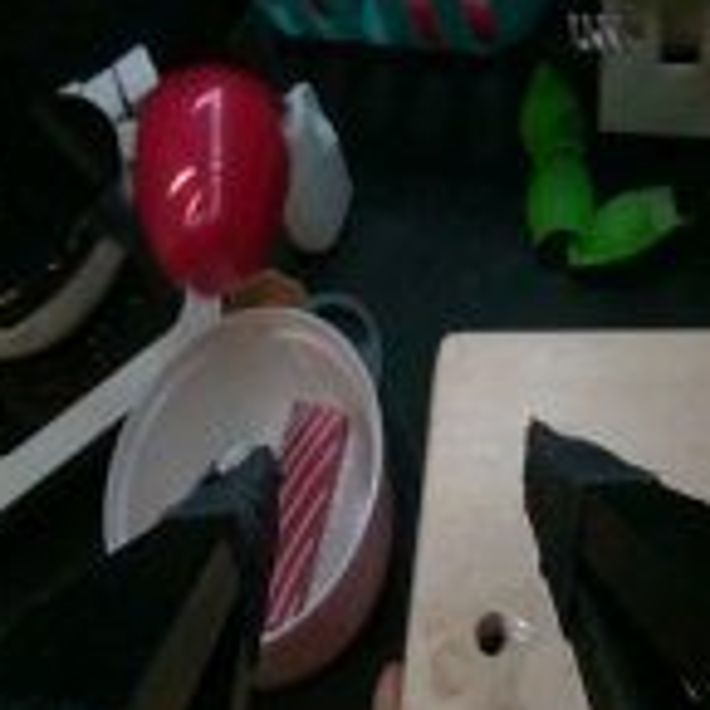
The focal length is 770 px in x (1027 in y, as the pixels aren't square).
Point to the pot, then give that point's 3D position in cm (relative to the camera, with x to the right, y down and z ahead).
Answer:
[178,433], at (-7.8, 2.6, 34.3)

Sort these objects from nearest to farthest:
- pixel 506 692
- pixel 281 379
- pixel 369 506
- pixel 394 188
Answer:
pixel 506 692, pixel 369 506, pixel 281 379, pixel 394 188

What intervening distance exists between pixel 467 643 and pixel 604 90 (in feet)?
0.867

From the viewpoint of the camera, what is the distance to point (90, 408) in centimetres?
37.4

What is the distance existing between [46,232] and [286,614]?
0.607 ft

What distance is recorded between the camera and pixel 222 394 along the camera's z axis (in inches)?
13.69

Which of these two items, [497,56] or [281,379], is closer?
[281,379]

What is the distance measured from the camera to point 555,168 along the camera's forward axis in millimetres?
392

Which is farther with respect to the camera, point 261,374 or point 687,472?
point 261,374

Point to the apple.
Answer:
(213, 168)

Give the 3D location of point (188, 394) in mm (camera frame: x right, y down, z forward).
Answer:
(-74, 13, 343)

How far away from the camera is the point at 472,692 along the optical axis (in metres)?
0.193

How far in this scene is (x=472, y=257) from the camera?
0.401 metres

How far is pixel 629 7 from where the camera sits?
1.137ft

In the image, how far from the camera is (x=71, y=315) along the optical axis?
15.06 inches

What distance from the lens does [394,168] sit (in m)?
0.445

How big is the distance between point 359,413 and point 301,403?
0.031m

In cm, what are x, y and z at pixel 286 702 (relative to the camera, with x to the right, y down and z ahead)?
(-2.8, 10.8, 31.7)

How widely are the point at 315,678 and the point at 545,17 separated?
323mm
